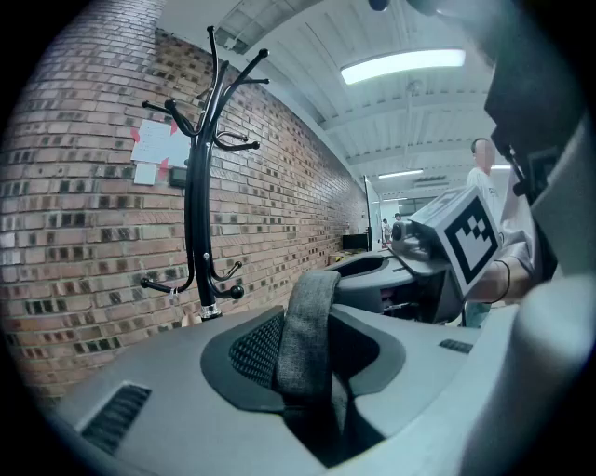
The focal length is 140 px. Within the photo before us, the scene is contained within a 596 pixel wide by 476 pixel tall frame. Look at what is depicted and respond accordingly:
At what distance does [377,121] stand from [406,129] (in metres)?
0.737

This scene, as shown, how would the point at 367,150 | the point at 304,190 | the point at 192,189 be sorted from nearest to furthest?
1. the point at 192,189
2. the point at 304,190
3. the point at 367,150

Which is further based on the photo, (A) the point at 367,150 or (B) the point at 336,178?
(A) the point at 367,150

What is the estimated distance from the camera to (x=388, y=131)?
6.837ft

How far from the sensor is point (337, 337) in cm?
8.4

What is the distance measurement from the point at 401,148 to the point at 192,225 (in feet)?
13.244

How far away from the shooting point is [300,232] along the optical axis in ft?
4.231

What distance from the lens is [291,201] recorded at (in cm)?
118.5

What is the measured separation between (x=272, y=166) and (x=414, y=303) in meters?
1.131

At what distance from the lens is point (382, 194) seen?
3.314 meters

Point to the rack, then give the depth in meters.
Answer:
(197, 214), 0.245 meters

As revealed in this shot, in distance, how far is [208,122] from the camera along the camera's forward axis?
22.4 centimetres

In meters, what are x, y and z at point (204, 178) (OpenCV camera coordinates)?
(-0.199, -0.126, 0.249)

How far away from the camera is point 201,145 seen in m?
0.235

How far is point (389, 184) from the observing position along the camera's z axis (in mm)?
3088

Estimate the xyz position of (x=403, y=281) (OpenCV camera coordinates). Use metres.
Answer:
(0.079, 0.033, 0.089)

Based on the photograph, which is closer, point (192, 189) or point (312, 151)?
point (192, 189)

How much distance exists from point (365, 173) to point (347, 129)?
145.8cm
